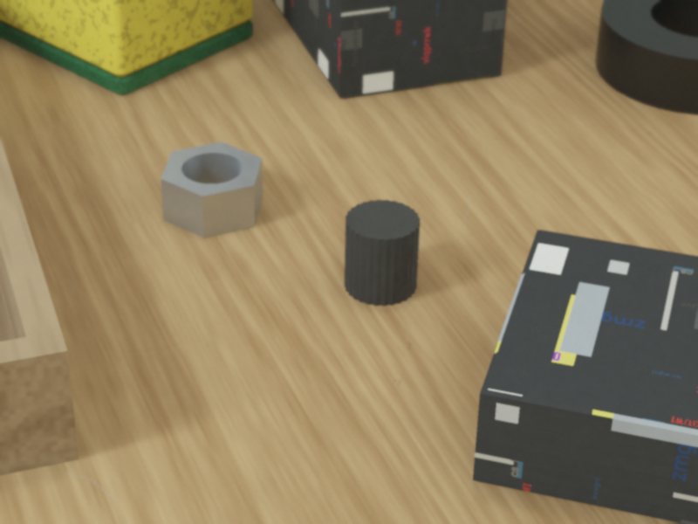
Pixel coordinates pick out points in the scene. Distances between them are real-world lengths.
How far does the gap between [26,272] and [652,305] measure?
0.144 meters

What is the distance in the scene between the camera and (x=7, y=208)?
1.259 feet

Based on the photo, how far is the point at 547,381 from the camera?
0.339 m

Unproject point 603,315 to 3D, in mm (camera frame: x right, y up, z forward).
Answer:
(58, -12, 359)

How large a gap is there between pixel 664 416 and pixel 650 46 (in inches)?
7.49

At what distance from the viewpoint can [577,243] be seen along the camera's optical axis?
384 mm

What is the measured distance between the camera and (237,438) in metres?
0.361

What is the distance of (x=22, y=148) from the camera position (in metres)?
0.469

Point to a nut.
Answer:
(212,189)

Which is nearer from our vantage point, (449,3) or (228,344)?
(228,344)

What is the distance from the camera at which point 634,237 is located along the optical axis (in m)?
0.434

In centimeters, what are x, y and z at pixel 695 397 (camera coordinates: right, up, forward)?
(7.4, -2.9, 33.5)

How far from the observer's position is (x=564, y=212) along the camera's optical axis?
44.5cm

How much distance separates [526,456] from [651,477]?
0.088 ft

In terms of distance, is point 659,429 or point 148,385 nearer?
point 659,429

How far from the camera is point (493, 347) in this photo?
15.43 inches

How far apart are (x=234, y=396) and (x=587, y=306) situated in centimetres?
8.6
